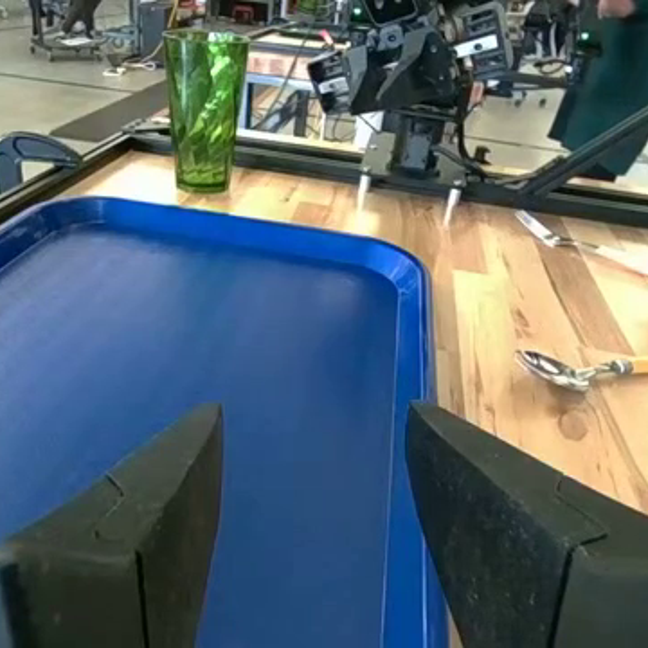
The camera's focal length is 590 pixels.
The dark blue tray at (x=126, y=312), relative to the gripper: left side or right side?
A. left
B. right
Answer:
A
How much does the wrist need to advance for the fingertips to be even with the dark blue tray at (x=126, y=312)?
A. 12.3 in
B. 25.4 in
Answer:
A
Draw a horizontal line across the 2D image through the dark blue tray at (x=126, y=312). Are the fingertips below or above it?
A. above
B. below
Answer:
B
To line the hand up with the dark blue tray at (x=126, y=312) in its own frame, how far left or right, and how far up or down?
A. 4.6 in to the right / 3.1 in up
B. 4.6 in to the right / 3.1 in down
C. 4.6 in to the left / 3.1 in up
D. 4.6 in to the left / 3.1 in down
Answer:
D
